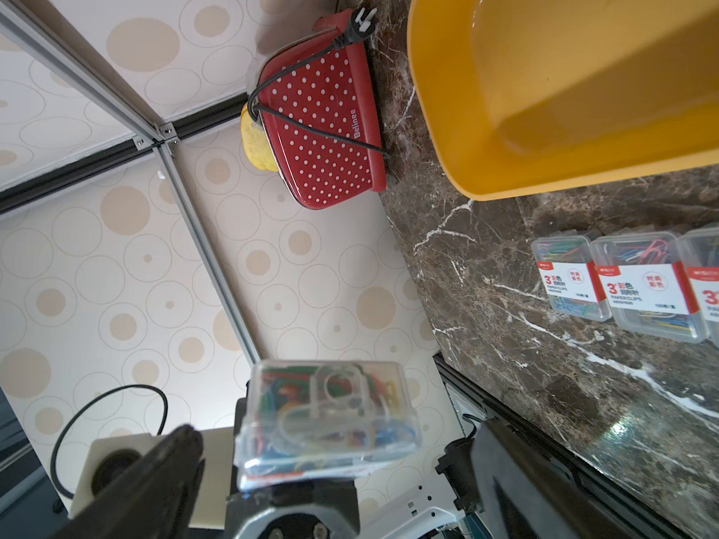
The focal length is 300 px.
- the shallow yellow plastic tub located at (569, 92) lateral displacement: Right: 16 cm.
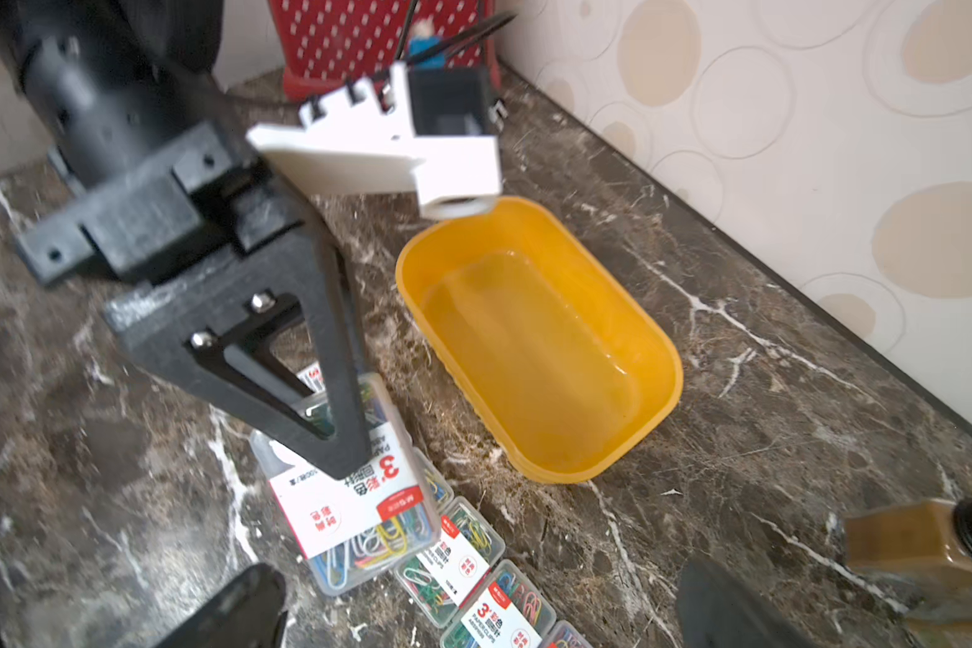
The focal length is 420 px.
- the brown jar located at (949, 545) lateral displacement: Right: 30 cm.
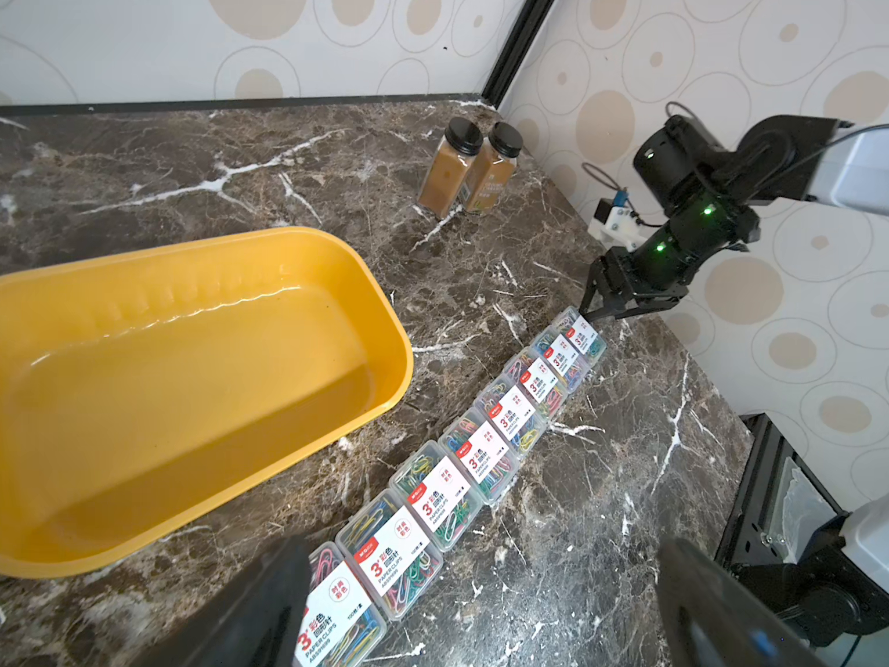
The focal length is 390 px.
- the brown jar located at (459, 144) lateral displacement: Left: 2 cm.
